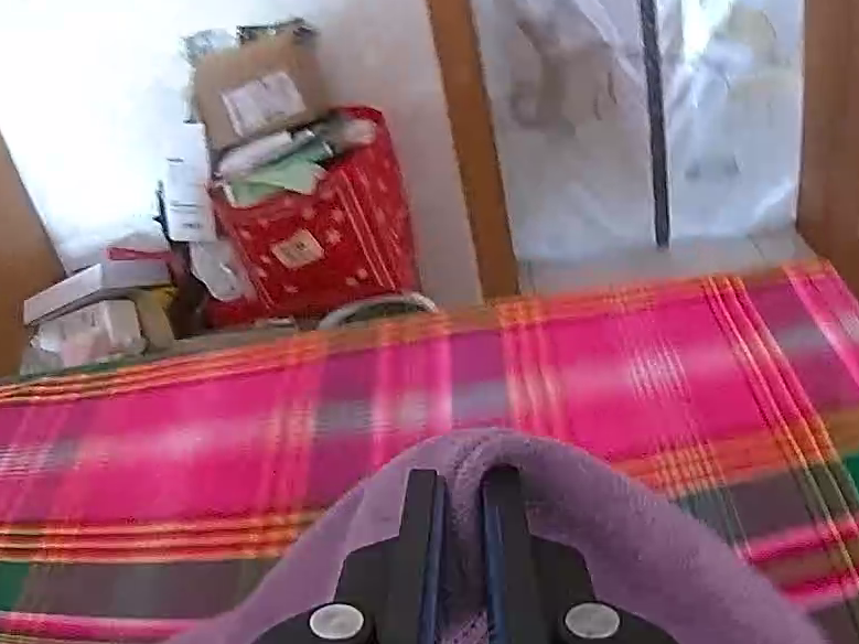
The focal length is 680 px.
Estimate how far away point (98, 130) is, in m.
1.196
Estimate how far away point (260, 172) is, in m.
1.028
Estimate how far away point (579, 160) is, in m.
1.572
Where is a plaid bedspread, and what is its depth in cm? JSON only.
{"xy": [43, 524], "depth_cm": 34.9}
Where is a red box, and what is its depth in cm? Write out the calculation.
Pixel: (319, 249)
Edge pixels: (230, 238), (404, 193)
Size in the image = √((404 − 230)² + (238 − 193)²) = 180 px
Physical size ≈ 30.6 cm
Distance from the camera = focal length × physical size / size in the image = 680 × 30.6 / 180 = 115.6 cm
